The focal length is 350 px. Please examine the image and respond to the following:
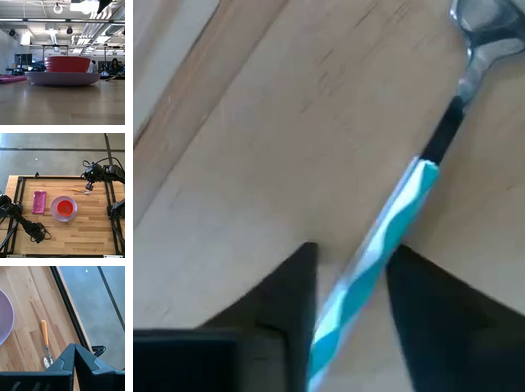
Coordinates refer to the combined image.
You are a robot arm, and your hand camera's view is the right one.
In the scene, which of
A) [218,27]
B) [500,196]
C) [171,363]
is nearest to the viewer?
[171,363]

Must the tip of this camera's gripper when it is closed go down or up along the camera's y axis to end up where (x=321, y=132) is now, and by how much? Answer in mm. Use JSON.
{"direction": "up", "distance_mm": 37}

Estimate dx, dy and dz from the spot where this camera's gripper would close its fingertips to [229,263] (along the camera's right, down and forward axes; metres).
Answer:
(-0.042, 0.003, 0.007)

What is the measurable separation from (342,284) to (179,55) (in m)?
0.078

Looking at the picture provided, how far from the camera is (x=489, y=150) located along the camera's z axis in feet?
0.320

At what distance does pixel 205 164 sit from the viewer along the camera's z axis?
10.0cm

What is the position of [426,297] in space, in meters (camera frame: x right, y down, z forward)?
(0.021, 0.022, 0.075)

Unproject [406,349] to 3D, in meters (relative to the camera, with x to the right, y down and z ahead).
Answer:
(0.019, 0.038, 0.087)

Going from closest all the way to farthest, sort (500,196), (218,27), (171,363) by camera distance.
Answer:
(171,363) < (218,27) < (500,196)

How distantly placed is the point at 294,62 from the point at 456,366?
0.246 ft

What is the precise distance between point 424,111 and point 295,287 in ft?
0.183

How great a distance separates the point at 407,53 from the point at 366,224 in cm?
5.0

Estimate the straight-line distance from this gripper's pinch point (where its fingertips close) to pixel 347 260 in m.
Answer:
0.007

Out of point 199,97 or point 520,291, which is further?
point 520,291

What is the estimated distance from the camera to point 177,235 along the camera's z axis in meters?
0.111

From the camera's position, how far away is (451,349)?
64 mm

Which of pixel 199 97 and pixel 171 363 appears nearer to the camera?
pixel 171 363

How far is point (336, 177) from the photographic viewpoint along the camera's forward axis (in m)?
0.102

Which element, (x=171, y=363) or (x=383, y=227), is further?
(x=383, y=227)

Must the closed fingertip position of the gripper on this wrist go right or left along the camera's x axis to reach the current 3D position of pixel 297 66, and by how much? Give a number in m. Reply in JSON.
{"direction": "left", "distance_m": 0.017}

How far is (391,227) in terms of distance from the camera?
0.302 ft

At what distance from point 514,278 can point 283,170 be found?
86 millimetres

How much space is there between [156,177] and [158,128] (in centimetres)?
1.5

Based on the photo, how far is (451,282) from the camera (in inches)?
3.04

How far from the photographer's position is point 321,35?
0.084m

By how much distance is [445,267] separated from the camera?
11.7 cm

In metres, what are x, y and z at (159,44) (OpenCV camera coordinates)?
(-0.041, -0.037, 0.085)
